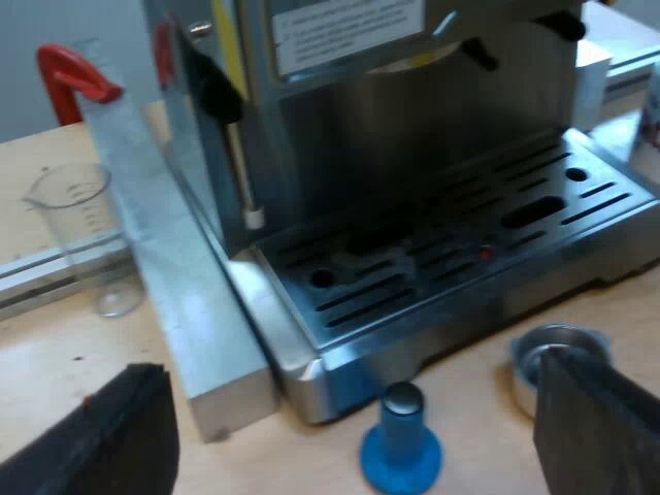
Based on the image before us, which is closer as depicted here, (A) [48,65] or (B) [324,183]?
(B) [324,183]

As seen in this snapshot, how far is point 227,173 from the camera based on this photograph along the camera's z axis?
1.355 feet

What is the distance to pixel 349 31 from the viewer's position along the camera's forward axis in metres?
0.26

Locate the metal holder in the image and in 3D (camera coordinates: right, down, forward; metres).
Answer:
[548, 337], at (0.137, 0.049, 0.410)

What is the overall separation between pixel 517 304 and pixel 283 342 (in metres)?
0.16

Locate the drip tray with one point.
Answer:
(464, 248)

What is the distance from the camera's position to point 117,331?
47.9 cm

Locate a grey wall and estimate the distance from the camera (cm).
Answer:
(63, 21), 91.1 cm

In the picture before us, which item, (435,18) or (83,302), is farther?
(83,302)

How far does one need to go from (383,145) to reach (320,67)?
0.20 m

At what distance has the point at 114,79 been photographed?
0.65 metres

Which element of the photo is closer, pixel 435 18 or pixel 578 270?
pixel 435 18

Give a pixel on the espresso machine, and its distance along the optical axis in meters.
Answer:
(411, 144), 0.472 meters

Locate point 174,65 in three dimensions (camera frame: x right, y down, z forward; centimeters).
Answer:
(-10.2, -12.3, 39.2)

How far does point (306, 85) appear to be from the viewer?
0.27 metres

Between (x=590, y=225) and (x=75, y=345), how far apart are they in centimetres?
38.7

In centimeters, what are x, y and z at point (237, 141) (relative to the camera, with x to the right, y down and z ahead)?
(-6.3, -7.6, 39.2)

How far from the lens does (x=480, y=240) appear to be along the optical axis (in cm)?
44.4

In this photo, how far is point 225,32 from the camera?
10.66 inches

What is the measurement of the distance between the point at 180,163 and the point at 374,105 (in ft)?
0.58

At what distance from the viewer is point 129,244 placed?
18.46 inches
